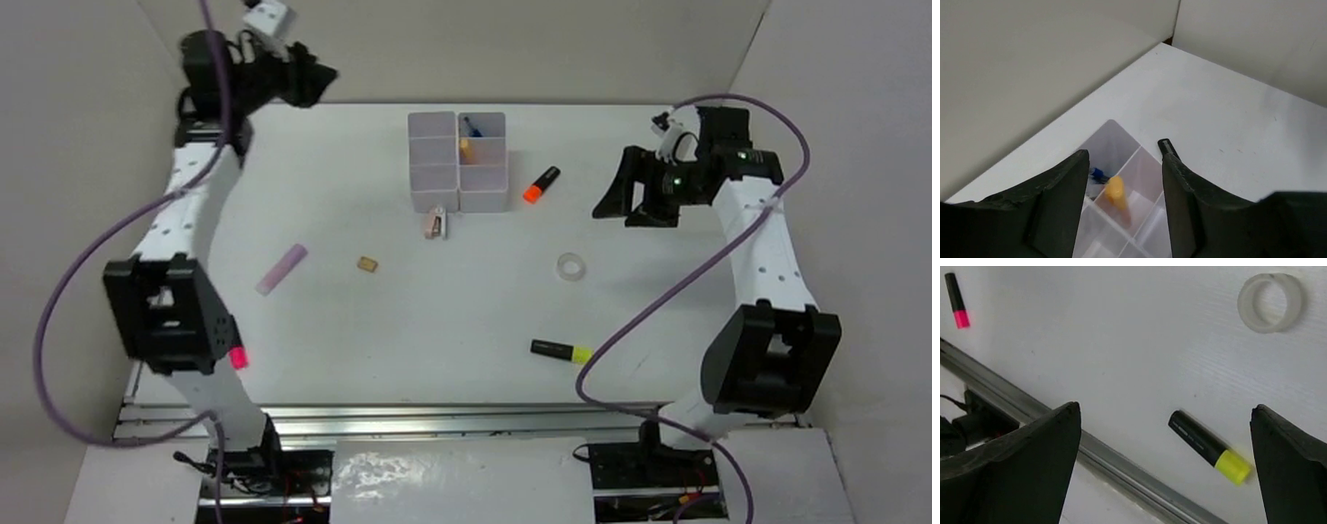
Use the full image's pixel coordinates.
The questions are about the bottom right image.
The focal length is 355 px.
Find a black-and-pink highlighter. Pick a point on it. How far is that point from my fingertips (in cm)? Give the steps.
Where the fingertips would meet: pixel (1164, 411), depth ≈ 14.9 cm
Black-and-pink highlighter: pixel (955, 300), depth ≈ 66.4 cm
Forward = object depth − fingertip depth = 66.4 − 14.9 = 51.5 cm
Right of the fingertips ≈ -41.7 cm
Down from the fingertips ≈ -14.2 cm
Distance = √(forward² + right² + down²) = √(51.5² + (-41.7)² + (-14.2)²) = 67.8 cm
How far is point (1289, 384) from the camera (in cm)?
32.2
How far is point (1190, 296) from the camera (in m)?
0.363
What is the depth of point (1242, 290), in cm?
31.0
